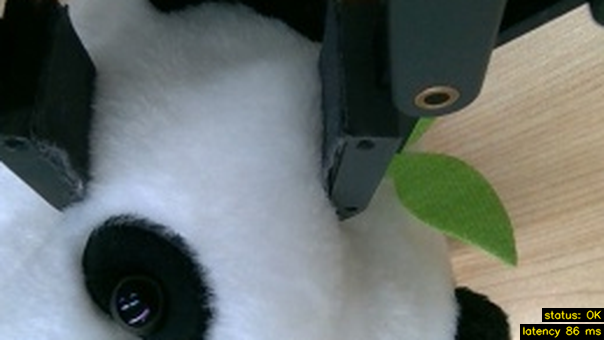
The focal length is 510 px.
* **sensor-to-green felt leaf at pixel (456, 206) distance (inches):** 5
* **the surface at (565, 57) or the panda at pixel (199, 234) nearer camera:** panda at pixel (199, 234)
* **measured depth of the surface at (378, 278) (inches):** 4
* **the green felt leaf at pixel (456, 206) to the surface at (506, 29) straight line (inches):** 2
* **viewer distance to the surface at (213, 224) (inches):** 3
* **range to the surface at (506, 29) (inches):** 3
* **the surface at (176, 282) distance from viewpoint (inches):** 3
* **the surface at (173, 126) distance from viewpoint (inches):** 3
